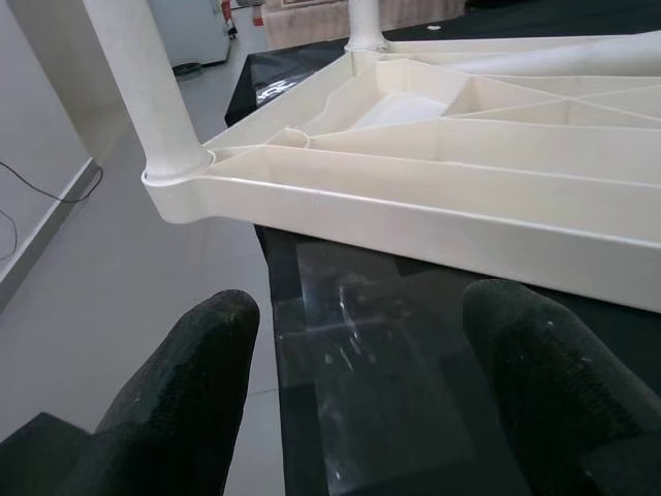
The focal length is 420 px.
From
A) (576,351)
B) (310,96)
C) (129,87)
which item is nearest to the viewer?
(576,351)

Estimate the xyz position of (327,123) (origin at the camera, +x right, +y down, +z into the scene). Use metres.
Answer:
(-0.008, -0.106, 0.359)

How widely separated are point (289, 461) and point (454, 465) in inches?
2.33

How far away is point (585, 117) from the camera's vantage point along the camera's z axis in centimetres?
27.4

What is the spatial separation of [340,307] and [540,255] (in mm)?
93

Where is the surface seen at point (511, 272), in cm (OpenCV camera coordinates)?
(8.0, 1.0, 19.4)

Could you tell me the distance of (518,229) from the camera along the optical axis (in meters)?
0.176

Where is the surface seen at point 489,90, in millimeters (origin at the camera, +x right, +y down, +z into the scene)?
(121, -127, 338)

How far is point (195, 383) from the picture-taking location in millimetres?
68

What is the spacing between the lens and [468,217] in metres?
0.185

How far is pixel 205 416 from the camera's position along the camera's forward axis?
68mm

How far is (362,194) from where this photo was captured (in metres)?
0.261

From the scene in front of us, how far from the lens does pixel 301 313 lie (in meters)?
0.213

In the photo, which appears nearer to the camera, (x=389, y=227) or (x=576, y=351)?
(x=576, y=351)

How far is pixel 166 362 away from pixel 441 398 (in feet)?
0.406

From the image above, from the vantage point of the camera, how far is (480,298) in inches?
3.78

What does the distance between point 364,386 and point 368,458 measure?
29 mm

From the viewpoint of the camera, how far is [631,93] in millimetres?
276

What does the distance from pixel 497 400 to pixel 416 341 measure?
4.07 inches

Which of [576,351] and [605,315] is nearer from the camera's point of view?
[576,351]

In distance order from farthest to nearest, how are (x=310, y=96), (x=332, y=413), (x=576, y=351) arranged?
(x=310, y=96) → (x=332, y=413) → (x=576, y=351)

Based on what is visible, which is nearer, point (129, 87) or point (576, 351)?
point (576, 351)

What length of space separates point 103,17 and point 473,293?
22.3cm
